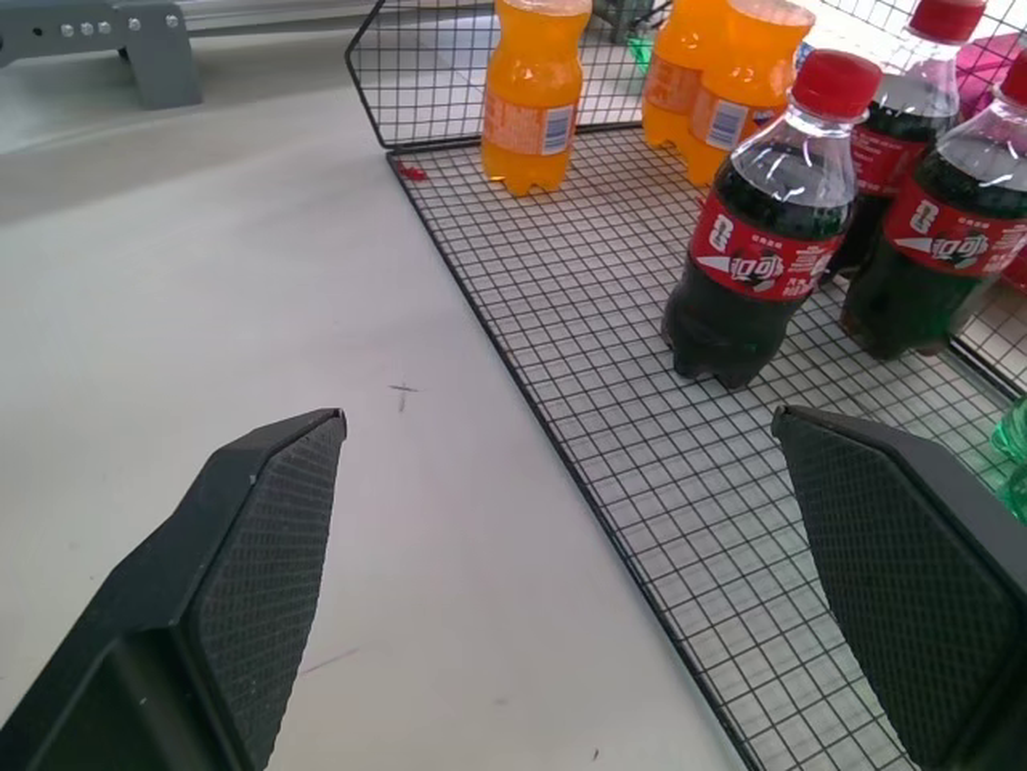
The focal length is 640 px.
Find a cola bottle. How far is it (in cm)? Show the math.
Location: (761, 241)
Edges: (703, 373), (849, 55)
Span in the image = √((849 - 703)² + (373 - 55)²) = 350 px
True span ≈ 15.4 cm
Depth = focal length × true span / span in the image = 640 × 15.4 / 350 = 28.2 cm
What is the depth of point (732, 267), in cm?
29.0
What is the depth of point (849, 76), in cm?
24.2
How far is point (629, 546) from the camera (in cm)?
26.8
